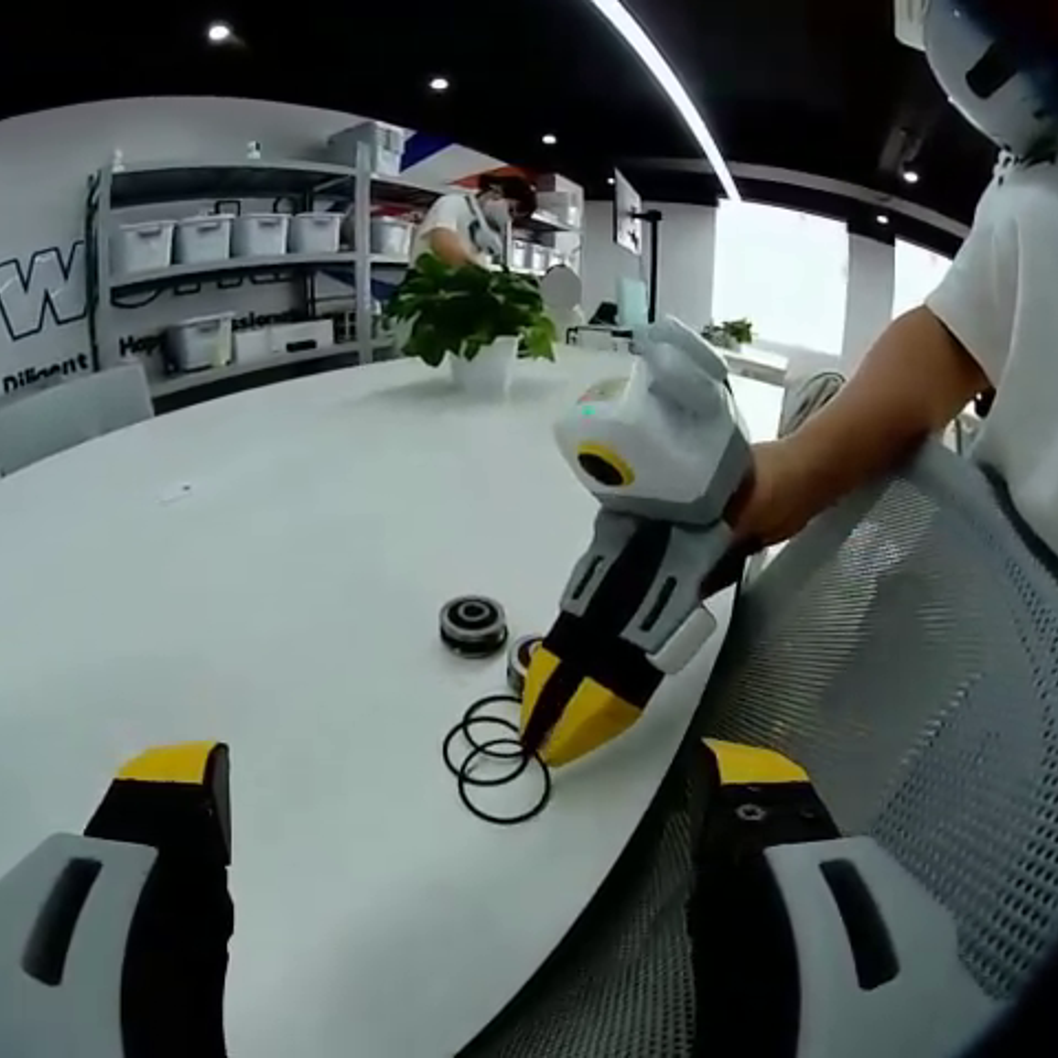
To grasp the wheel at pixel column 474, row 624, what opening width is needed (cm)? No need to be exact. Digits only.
4
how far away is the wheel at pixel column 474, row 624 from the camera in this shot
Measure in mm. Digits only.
286
